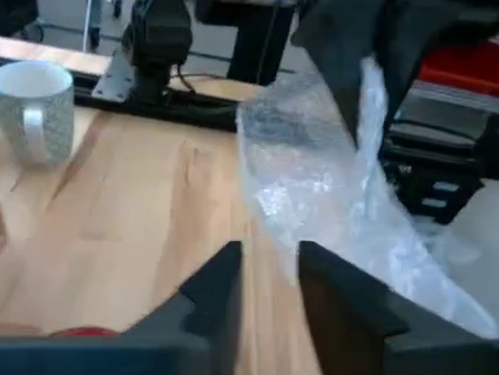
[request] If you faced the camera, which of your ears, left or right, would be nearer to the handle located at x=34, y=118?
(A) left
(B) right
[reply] B
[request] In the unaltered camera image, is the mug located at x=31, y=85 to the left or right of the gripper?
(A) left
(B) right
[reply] A
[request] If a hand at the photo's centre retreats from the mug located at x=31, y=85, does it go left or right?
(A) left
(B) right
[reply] B
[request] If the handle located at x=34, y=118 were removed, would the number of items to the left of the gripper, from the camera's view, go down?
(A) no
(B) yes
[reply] B
